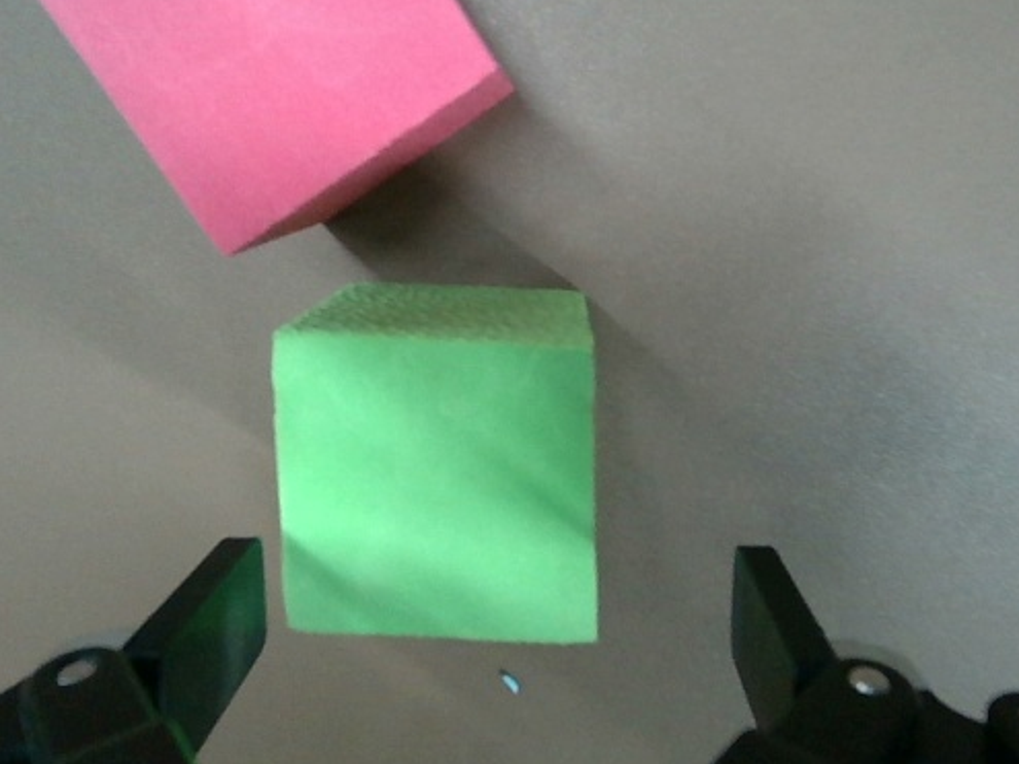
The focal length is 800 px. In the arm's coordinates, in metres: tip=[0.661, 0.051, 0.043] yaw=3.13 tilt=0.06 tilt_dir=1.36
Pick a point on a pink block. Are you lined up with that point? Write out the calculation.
Pink block: at (252, 1)
Going straight down, the gripper lands at: (499, 584)
Error right in the picture ≈ -0.037 m
Error up in the picture ≈ 0.113 m
Picture right, in the arm's axes = (cos(yaw), sin(yaw)) = (cos(3.13), sin(3.13)) = (-1.000, 0.012)
Picture up, in the arm's axes = (-sin(yaw), cos(yaw)) = (-0.012, -1.000)
Move = error right × picture right + error up × picture up = -0.037 × (-1.000, 0.012) + 0.113 × (-0.012, -1.000) = (0.036, -0.113) m
New position = tip + move = (0.661, 0.051) + (0.036, -0.113) = (0.697, -0.062) m
Distance to move = √(0.036² + (-0.113)²) = 0.119 m
Lined up (within 0.02 m)? 0.119 ≥ 0.02, so no
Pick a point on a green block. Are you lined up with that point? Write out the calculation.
Green block: at (435, 408)
Going straight down, the gripper lands at: (499, 584)
Error right in the picture ≈ -0.009 m
Error up in the picture ≈ 0.042 m
Picture right, in the arm's axes = (cos(yaw), sin(yaw)) = (cos(3.13), sin(3.13)) = (-1.000, 0.012)
Picture up, in the arm's axes = (-sin(yaw), cos(yaw)) = (-0.012, -1.000)
Move = error right × picture right + error up × picture up = -0.009 × (-1.000, 0.012) + 0.042 × (-0.012, -1.000) = (0.008, -0.042) m
New position = tip + move = (0.661, 0.051) + (0.008, -0.042) = (0.669, 0.009) m
Distance to move = √(0.008² + (-0.042)²) = 0.043 m
Lined up (within 0.02 m)? 0.043 ≥ 0.02, so no
